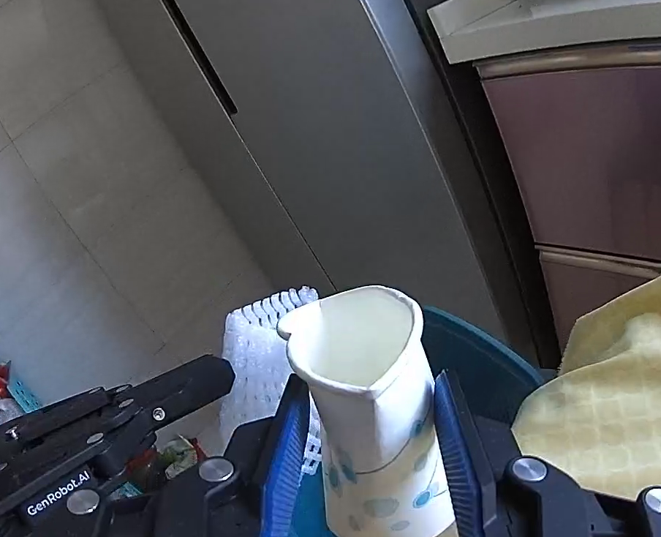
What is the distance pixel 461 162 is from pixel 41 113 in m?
1.154

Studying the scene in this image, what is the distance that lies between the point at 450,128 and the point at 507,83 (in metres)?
0.111

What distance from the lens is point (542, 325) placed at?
32.29 inches

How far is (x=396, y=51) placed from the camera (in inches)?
21.12

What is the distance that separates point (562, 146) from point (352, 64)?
12.35 inches

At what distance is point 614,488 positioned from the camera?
12.8cm

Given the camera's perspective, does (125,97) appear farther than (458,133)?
Yes

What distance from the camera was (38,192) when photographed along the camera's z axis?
1.086m

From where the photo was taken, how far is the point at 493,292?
2.398 feet

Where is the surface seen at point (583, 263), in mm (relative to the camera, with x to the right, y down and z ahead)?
(403, -10, 638)

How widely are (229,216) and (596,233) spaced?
1.079m

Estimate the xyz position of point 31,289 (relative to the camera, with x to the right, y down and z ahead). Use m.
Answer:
(-0.883, 0.055, 1.106)

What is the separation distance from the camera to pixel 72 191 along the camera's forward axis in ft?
3.762

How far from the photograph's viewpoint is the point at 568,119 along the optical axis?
1.644 ft

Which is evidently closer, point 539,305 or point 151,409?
point 151,409

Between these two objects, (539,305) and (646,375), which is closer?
(646,375)

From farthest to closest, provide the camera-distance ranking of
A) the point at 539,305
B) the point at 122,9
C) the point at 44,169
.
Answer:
the point at 44,169 → the point at 122,9 → the point at 539,305

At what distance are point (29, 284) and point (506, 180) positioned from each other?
1257 mm

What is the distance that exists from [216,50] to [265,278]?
2.866ft

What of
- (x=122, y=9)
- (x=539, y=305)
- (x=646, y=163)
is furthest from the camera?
(x=122, y=9)

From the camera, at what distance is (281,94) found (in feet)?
2.491

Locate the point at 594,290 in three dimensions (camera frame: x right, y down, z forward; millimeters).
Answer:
(438, 36, 654)

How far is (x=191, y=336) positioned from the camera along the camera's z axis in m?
1.423
